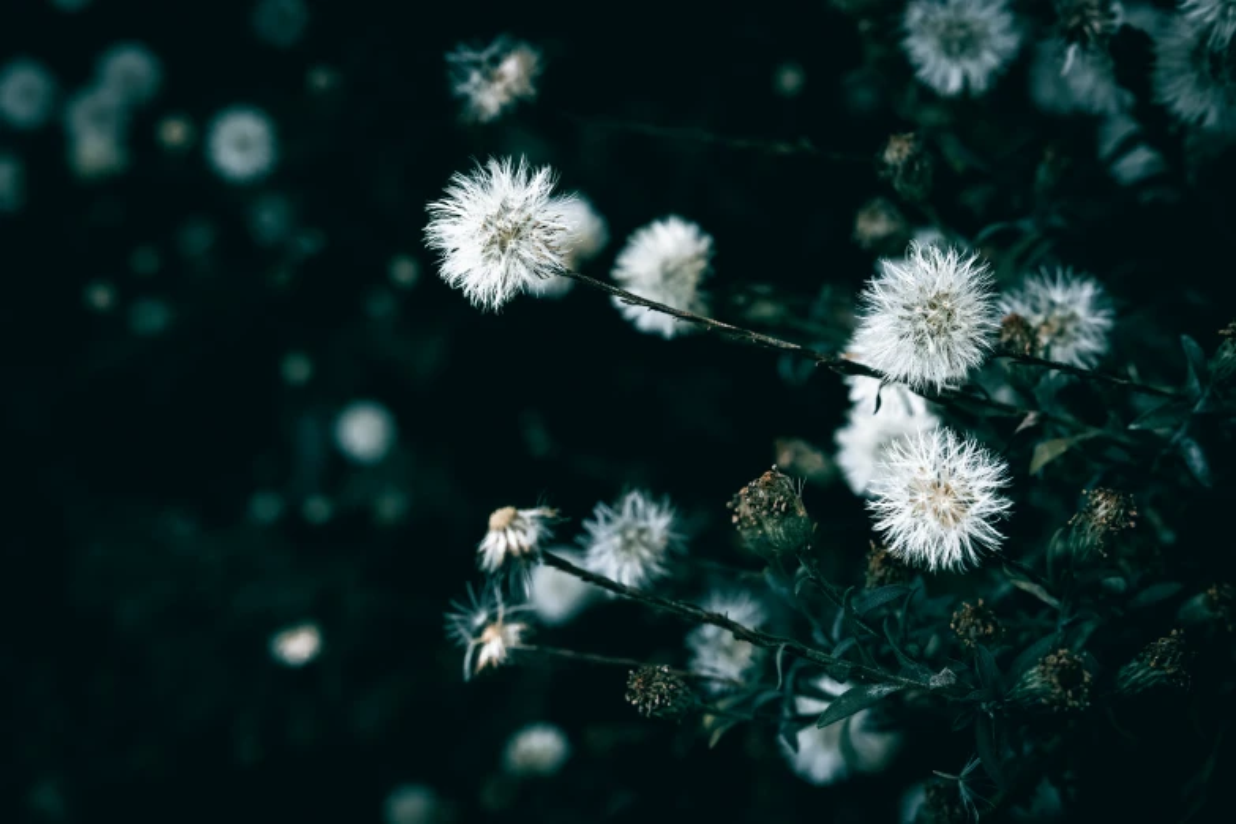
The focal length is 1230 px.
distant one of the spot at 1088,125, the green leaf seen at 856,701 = the spot at 1088,125
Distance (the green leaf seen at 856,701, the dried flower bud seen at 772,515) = 1.1 in
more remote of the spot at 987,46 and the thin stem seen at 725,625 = the spot at 987,46
